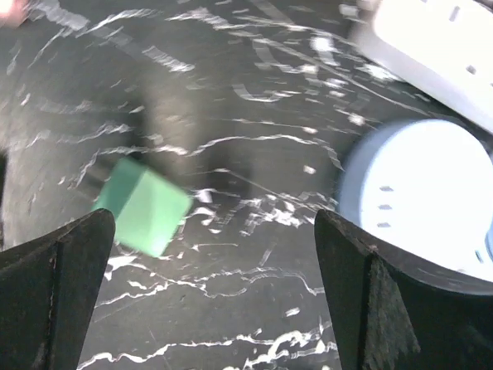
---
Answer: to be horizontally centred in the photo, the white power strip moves left.
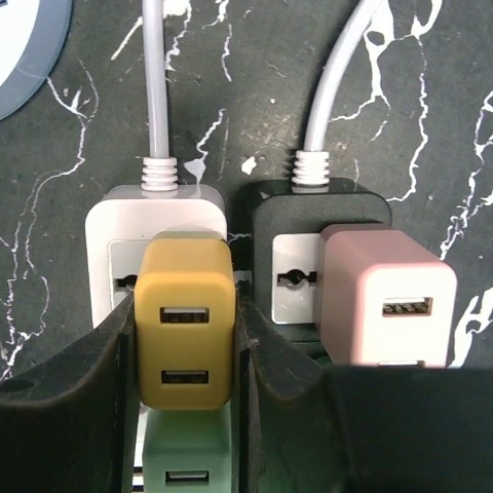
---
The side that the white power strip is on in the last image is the left.
